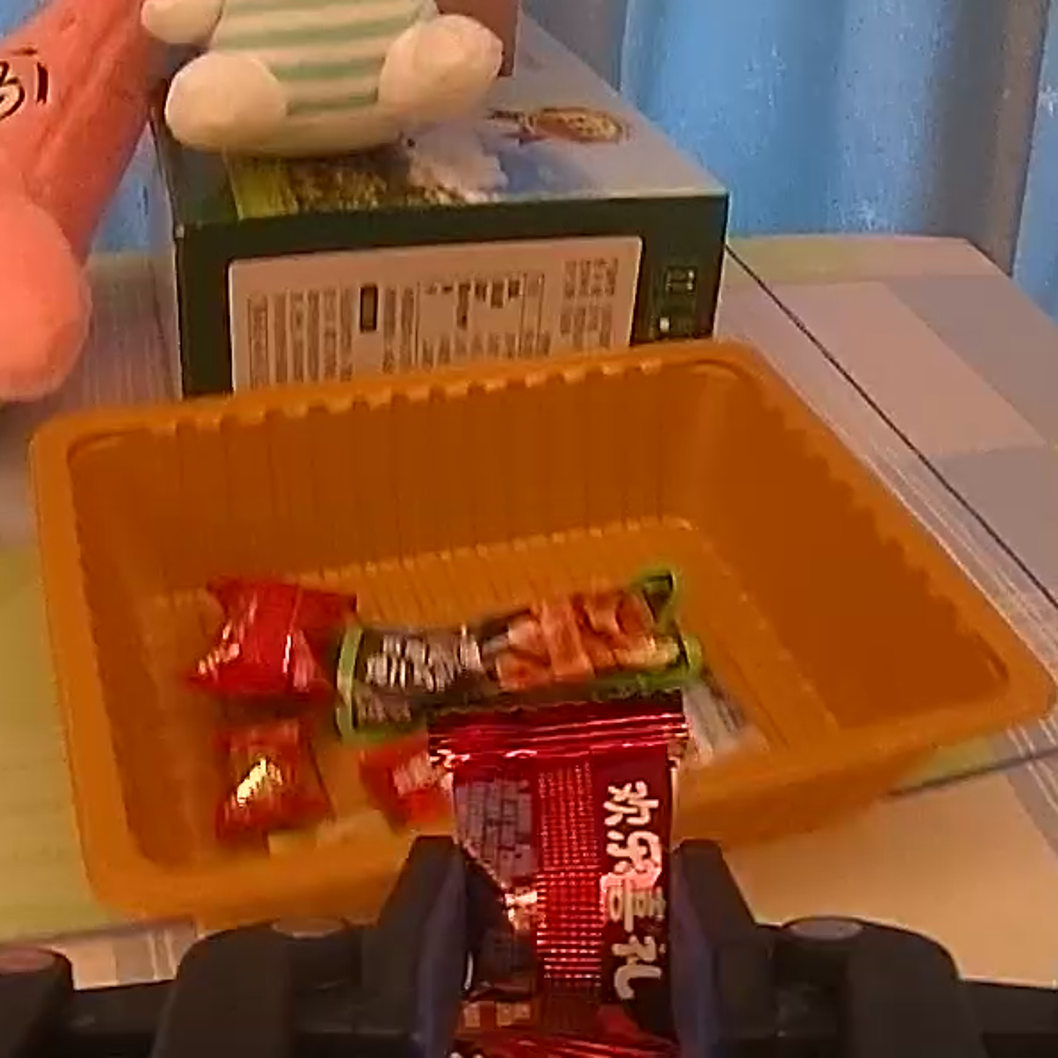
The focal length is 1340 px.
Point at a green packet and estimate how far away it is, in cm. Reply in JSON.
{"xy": [573, 644], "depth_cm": 40.7}
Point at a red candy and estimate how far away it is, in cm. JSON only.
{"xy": [275, 644], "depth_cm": 40.0}
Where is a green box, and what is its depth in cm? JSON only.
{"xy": [543, 225], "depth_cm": 46.1}
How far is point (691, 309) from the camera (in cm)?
50.2
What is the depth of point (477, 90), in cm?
43.7
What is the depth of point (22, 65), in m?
0.500
